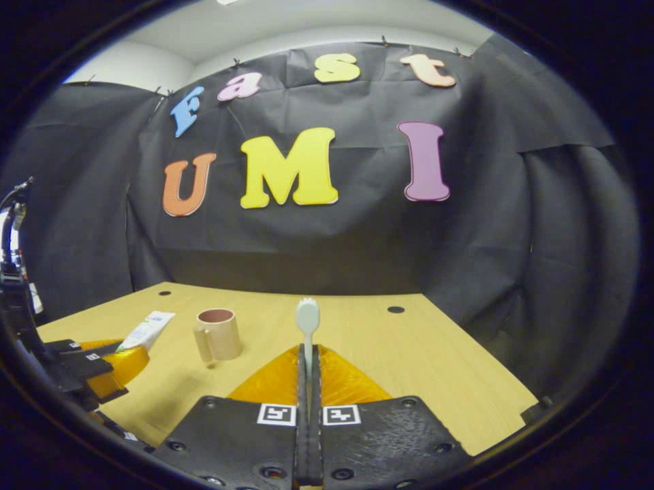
### is the cup at 219,334 closer than 10in to the camera
Write 1 for yes and 0 for no.
0

### Does the gap between the lens and the toothbrush at 307,327 exceed 11in? Write 1 for yes and 0 for no.
0

### distance the desk at 419,354 and the toothbrush at 307,327
Report lengths in inches.
Approximately 15.1in.

### Tell me the distance from the viewpoint to the spot at 288,205. Report lengths in inches.
Approximately 29.3in.

### closer to camera: the desk at 419,354 or the spot at 357,329?
The desk at 419,354.

